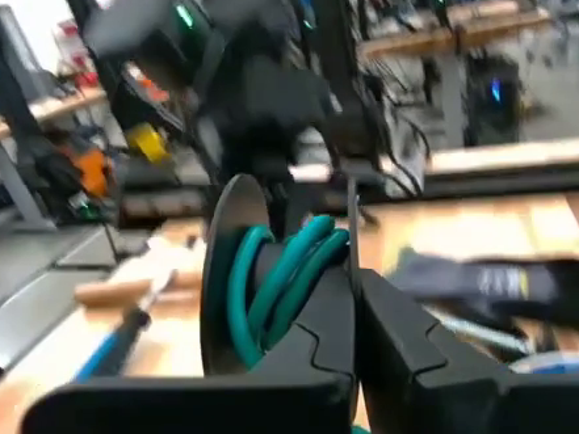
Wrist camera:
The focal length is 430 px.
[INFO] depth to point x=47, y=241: 117.6 in
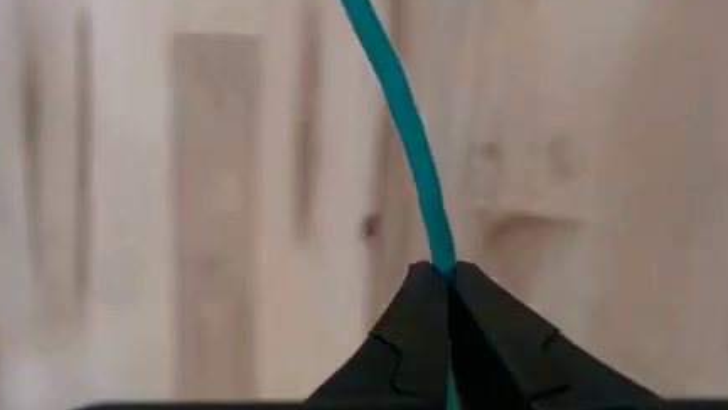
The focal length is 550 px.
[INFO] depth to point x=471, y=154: 7.7 in
